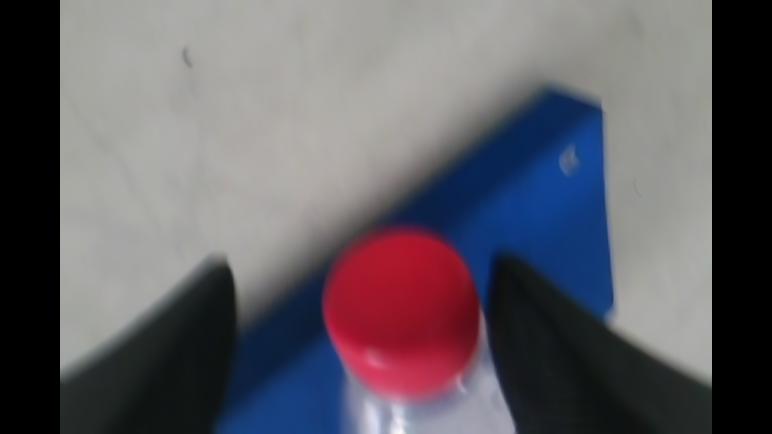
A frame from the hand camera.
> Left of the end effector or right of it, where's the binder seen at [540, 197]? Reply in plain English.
With the gripper as reference, the binder seen at [540, 197] sits to the right.
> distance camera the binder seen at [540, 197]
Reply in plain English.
The binder seen at [540, 197] appears at a camera distance of 0.187 m.
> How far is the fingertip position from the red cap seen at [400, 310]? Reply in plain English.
Right now, the red cap seen at [400, 310] is 0.018 m from the gripper tips.
